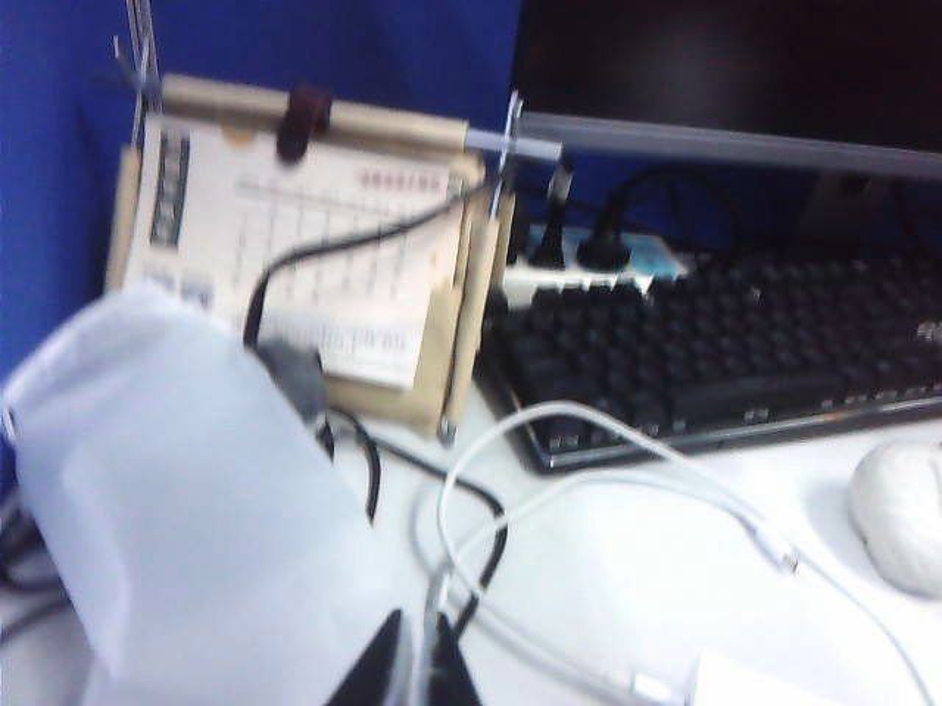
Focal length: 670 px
<question>Forward gap along the gripper's pointing direction between gripper tips and the white bag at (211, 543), in centimeters?</question>
<answer>10.2 cm.</answer>
<question>Should the end effector go left or right so it's aligned with the white bag?</question>
<answer>Left.</answer>
